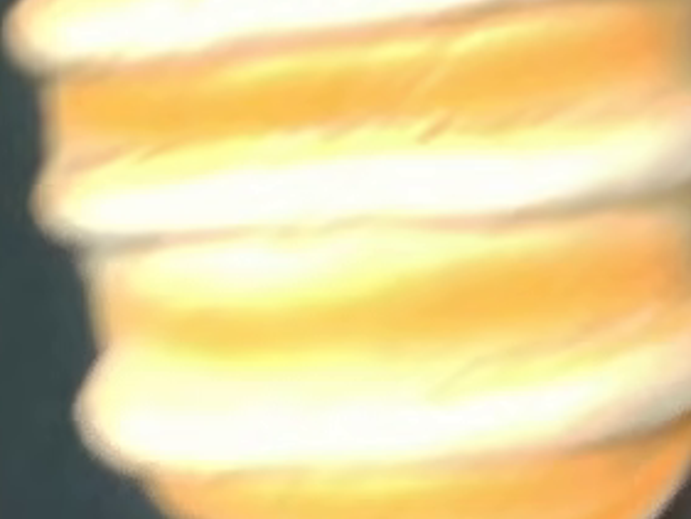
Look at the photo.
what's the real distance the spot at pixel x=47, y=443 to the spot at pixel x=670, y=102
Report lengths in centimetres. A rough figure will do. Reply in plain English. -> The spot at pixel x=47, y=443 and the spot at pixel x=670, y=102 are 8 cm apart.
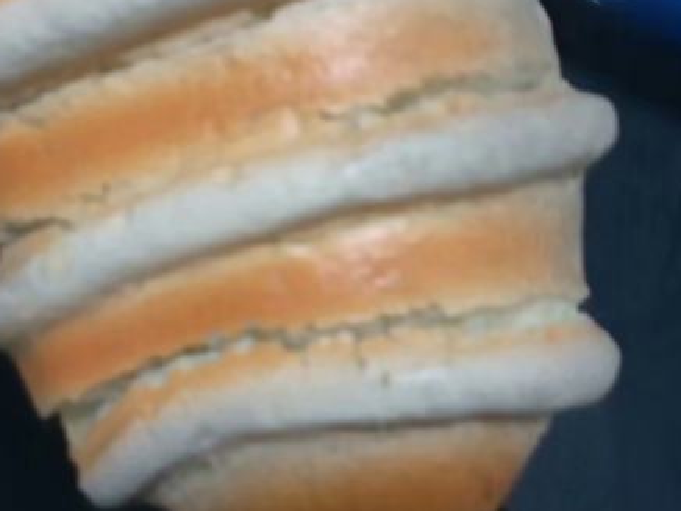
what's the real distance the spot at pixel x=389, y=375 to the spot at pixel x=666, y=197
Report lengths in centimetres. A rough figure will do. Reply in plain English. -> The spot at pixel x=389, y=375 and the spot at pixel x=666, y=197 are 27 cm apart.
